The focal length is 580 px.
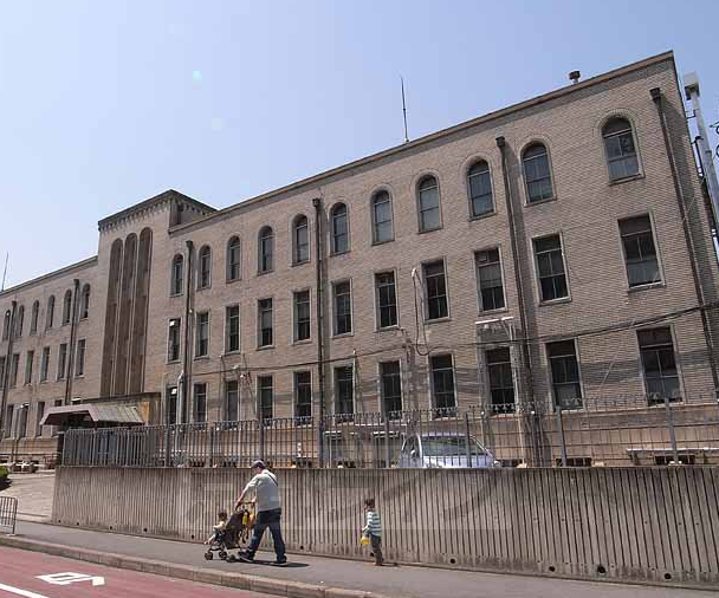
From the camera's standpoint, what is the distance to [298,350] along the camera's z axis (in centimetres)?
2546

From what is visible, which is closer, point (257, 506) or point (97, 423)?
point (257, 506)

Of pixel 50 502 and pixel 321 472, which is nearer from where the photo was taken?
pixel 321 472

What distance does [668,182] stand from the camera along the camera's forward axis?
18481 mm

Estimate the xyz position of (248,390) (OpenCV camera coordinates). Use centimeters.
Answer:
(-516, 427, 2677)

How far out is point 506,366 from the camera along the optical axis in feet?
66.6

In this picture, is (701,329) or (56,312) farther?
(56,312)

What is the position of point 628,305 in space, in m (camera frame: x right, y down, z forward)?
(8.45, 0.20, 18.39)

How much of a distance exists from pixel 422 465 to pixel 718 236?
12601 mm

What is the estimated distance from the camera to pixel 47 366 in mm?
40303

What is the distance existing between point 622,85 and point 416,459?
15641 millimetres

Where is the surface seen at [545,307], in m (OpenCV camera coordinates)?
(6.34, 0.30, 19.85)

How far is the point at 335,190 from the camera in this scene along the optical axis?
85.4 ft

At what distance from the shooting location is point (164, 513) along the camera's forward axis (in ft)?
46.4

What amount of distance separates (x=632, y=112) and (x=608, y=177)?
230cm

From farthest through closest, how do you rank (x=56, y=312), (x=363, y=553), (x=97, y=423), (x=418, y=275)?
(x=56, y=312), (x=97, y=423), (x=418, y=275), (x=363, y=553)

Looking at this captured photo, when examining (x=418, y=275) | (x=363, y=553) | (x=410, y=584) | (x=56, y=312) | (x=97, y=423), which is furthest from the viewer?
(x=56, y=312)

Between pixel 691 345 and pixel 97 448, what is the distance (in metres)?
17.6

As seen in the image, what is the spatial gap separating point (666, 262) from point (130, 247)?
98.1 ft

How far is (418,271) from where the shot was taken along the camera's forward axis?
22677 millimetres

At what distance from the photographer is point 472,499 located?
991cm

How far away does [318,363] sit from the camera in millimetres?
24499

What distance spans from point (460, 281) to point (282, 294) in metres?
8.94
